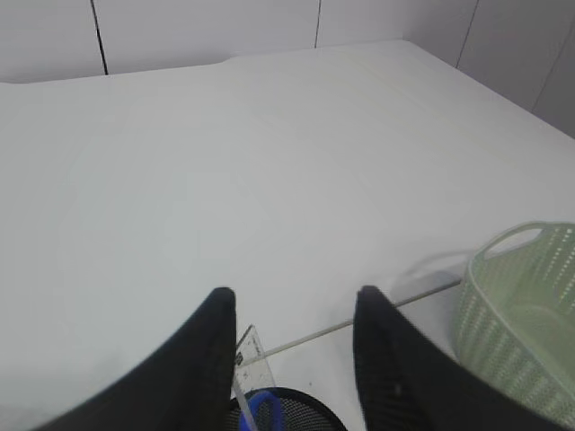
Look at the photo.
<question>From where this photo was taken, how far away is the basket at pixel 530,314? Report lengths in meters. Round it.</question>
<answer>0.41 metres</answer>
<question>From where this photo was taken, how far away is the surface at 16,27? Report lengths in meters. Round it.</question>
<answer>0.67 metres</answer>
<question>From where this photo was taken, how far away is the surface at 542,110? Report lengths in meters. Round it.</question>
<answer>1.25 metres</answer>
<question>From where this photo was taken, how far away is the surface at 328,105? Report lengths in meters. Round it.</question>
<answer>0.71 metres</answer>
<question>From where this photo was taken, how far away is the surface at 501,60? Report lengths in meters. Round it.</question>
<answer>1.11 metres</answer>
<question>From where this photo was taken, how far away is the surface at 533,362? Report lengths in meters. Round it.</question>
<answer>0.28 metres</answer>
